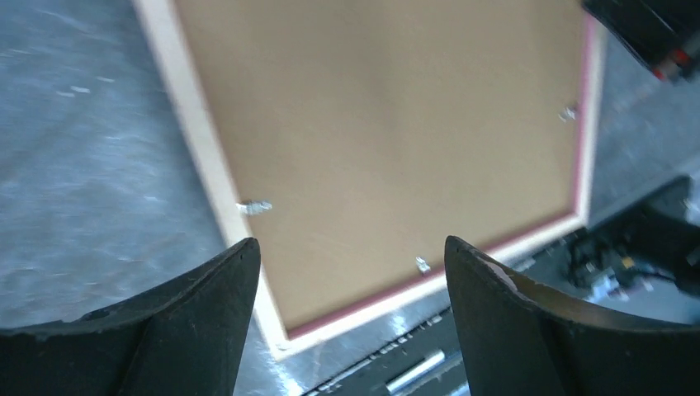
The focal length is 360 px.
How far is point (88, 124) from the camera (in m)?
0.197
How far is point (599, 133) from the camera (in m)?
0.364
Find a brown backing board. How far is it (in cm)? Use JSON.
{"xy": [387, 102], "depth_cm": 25.9}
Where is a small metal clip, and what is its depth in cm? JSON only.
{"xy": [251, 208], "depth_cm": 24.7}
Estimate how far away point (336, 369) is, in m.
0.330
